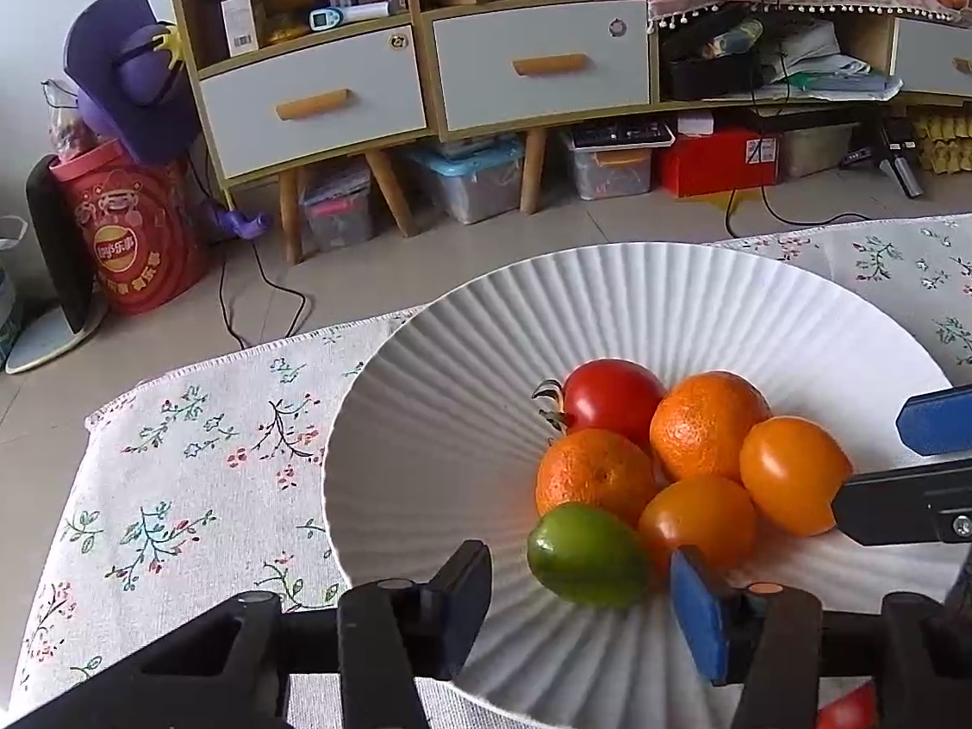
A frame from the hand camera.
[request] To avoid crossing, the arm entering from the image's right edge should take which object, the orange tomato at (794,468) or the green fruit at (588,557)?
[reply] the orange tomato
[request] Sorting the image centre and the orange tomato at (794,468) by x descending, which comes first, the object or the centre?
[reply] the object
